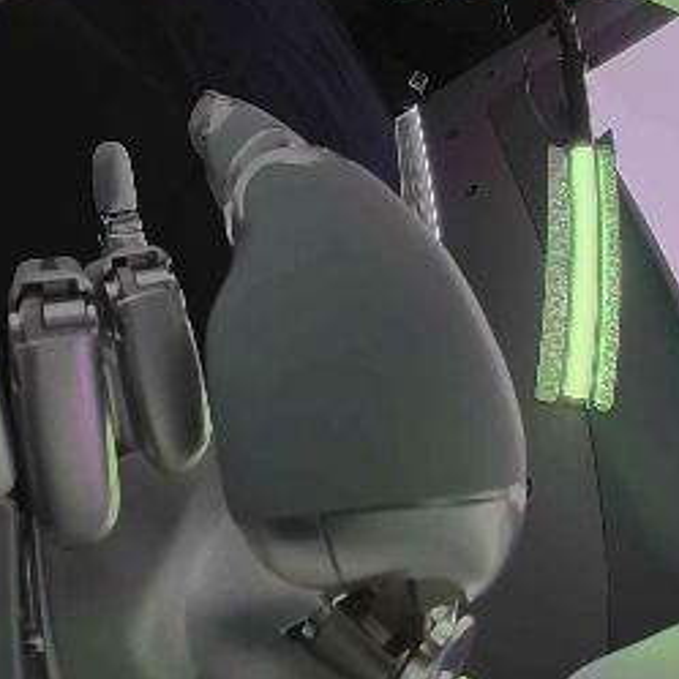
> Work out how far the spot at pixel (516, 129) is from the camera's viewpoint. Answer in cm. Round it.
About 197 cm.
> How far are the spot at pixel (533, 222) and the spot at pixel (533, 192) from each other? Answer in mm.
About 154 mm.
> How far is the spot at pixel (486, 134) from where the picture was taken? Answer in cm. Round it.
About 208 cm.
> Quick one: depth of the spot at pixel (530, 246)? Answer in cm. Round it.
About 174 cm.
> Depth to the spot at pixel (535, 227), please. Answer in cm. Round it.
About 175 cm.
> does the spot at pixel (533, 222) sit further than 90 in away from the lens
No.
